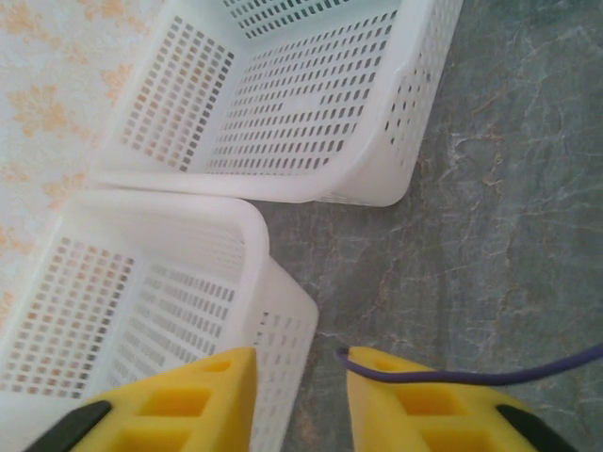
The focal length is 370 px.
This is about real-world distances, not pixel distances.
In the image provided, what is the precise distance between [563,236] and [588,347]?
54 mm

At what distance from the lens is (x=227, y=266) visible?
0.311 m

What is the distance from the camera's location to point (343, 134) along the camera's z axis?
30.3cm

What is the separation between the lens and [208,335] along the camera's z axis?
32.1cm

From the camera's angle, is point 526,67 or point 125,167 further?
point 125,167

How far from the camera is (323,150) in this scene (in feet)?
1.018

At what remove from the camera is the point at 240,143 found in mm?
396

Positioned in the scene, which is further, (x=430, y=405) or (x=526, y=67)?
(x=526, y=67)

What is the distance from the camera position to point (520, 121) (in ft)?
0.721

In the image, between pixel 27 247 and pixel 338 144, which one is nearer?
pixel 338 144

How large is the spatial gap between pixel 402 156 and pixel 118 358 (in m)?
0.369

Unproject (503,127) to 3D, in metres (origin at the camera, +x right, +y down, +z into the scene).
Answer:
(0.127, -0.061, 0.225)

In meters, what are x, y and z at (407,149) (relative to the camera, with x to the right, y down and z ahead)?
(0.066, -0.046, 0.220)

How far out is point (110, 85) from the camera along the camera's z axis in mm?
429

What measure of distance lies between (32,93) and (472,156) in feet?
1.394

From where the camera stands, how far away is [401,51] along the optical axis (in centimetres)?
15.6

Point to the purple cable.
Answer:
(471, 378)

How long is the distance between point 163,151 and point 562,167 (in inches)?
14.62
